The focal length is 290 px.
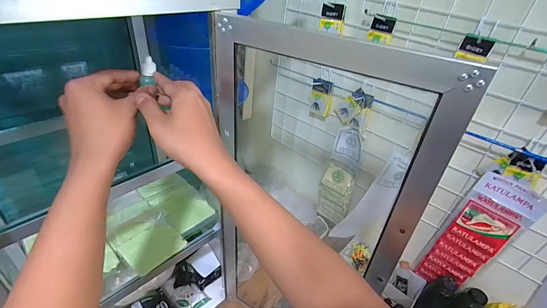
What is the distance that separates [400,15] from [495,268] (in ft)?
1.996

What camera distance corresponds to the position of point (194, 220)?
585mm

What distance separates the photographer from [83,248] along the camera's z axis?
26.0 centimetres

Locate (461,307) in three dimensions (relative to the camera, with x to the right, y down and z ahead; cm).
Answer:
(46.3, 37.6, 70.4)

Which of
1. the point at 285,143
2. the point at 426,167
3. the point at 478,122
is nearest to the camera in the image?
the point at 426,167

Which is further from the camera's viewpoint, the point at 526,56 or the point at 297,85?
the point at 297,85

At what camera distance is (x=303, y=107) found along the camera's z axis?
853 mm

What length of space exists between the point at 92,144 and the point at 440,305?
848mm

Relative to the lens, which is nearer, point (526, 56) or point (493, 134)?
point (526, 56)

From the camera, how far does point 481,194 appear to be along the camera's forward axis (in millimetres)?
610

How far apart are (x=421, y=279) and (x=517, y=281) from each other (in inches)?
8.55

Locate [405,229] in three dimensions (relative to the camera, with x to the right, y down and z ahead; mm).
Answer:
(156, 89, 339)

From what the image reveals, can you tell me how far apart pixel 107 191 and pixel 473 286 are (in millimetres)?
837

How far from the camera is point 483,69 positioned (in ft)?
0.752

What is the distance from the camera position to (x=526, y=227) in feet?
1.909

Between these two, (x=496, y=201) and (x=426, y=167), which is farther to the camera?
(x=496, y=201)

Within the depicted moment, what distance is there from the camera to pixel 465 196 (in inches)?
25.31

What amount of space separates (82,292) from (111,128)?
15.9 centimetres

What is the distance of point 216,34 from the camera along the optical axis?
35.3 centimetres

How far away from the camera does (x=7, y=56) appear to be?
538mm

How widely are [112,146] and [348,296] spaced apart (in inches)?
11.56

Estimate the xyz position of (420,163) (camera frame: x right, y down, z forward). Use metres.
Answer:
(0.150, 0.010, 0.292)

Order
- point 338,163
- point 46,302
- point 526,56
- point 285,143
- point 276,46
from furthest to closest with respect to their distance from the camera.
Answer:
1. point 285,143
2. point 338,163
3. point 526,56
4. point 276,46
5. point 46,302
